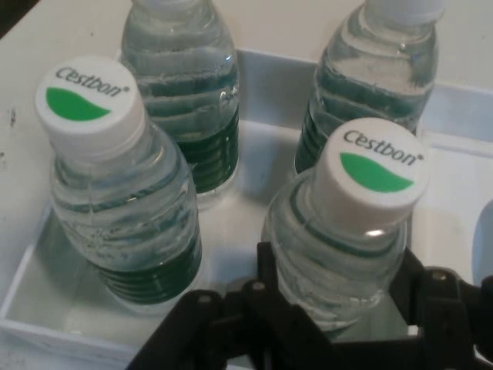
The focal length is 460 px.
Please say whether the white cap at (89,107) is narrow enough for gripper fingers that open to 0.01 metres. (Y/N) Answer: N
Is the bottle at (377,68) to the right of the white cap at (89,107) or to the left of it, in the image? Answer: right
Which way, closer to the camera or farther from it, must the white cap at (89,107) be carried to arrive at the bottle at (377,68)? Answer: farther
